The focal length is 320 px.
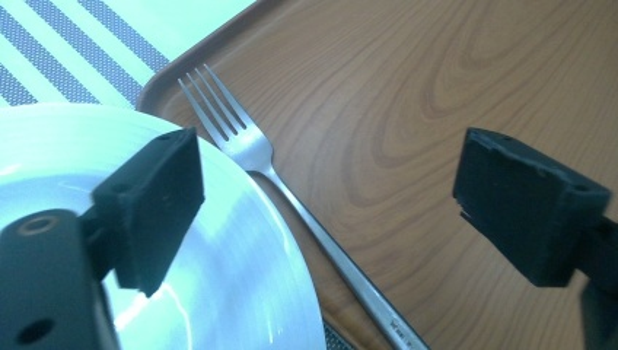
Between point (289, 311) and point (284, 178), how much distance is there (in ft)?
0.226

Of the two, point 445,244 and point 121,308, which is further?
point 445,244

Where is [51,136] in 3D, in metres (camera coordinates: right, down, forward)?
(-0.111, -0.017, 0.136)

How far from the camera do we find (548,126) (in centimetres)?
19.4

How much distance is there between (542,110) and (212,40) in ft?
0.680

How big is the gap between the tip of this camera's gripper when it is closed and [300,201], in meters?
0.058

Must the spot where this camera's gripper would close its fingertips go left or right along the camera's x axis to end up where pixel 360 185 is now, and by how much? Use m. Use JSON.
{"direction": "right", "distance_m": 0.023}

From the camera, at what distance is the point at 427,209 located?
168 millimetres

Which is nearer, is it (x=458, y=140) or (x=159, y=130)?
(x=159, y=130)

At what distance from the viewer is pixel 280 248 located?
0.127 meters

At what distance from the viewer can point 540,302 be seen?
6.18 inches

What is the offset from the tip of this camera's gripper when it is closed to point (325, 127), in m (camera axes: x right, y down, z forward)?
(0.005, -0.022, 0.072)

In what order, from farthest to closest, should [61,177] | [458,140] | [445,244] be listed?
[458,140] > [445,244] > [61,177]

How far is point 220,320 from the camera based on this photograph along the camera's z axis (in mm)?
131

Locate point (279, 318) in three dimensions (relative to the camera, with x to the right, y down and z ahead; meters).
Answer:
(-0.011, 0.055, 0.120)

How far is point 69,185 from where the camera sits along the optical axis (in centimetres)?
13.8

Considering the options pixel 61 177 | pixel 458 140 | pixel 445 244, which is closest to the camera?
pixel 61 177

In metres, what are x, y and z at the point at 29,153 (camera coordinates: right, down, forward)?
(-0.119, -0.009, 0.134)

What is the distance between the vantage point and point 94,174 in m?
0.137

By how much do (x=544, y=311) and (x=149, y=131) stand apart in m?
0.207

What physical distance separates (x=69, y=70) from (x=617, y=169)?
329 mm

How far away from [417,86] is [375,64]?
29 mm

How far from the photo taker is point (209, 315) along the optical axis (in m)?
0.135

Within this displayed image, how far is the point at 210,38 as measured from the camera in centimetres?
18.1

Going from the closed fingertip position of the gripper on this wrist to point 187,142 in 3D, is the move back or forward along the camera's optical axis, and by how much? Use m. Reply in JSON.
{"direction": "back", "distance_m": 0.018}

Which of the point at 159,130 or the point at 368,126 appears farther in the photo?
the point at 368,126

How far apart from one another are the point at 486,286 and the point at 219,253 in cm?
13.0
